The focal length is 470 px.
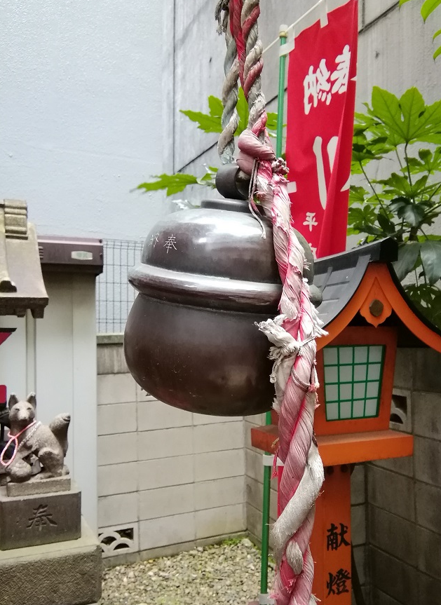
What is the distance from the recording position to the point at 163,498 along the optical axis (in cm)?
405

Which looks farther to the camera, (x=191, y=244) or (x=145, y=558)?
(x=145, y=558)

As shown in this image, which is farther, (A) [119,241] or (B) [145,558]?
(A) [119,241]

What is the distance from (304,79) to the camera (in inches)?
85.1

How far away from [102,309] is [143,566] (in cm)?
248

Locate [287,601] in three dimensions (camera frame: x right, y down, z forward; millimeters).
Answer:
(65, 293, 466)

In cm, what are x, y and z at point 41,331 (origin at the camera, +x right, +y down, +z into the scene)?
(-118, 19, 313)

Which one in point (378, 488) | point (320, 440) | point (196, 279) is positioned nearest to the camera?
point (196, 279)

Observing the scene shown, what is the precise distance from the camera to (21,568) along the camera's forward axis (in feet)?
6.62

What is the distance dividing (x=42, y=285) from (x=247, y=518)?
3.17 meters

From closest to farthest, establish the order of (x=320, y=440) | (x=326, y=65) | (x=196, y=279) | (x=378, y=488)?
(x=196, y=279)
(x=320, y=440)
(x=326, y=65)
(x=378, y=488)

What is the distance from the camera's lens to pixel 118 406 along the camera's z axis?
3.93m

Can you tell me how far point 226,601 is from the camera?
343 centimetres

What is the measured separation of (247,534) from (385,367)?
312cm

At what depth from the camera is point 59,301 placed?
10.4 feet

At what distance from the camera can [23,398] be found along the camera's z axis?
3.07 metres

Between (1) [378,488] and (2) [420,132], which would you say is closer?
(2) [420,132]

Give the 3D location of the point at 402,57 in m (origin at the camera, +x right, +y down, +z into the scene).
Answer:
(1.06, -1.42, 2.76)

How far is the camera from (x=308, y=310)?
0.49 metres

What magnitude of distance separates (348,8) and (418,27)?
3.23 feet

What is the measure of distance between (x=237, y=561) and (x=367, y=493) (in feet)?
5.15

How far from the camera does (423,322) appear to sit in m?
1.64

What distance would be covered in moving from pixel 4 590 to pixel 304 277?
2161 millimetres
